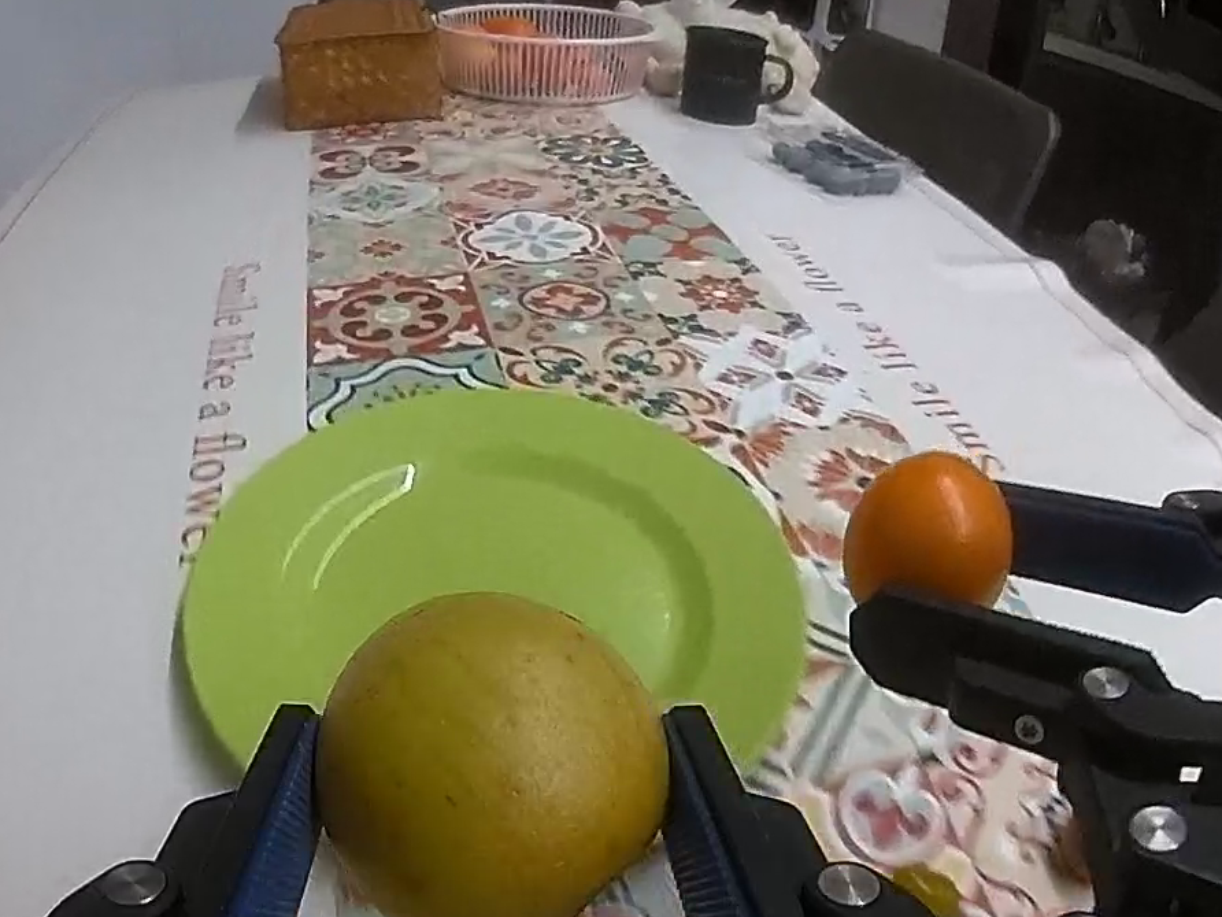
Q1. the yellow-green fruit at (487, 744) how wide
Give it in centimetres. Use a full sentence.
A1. Measured across, the yellow-green fruit at (487, 744) comes to 4.4 centimetres.

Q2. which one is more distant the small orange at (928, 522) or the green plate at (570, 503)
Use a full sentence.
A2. Between the small orange at (928, 522) and the green plate at (570, 503), the greater distance from the camera belongs to the green plate.

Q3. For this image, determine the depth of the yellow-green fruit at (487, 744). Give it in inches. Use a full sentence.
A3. The camera is separated from the yellow-green fruit at (487, 744) by 3.7 inches.

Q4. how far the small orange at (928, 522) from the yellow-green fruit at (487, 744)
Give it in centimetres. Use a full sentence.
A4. The distance of the small orange at (928, 522) from the yellow-green fruit at (487, 744) is about 8.5 centimetres.

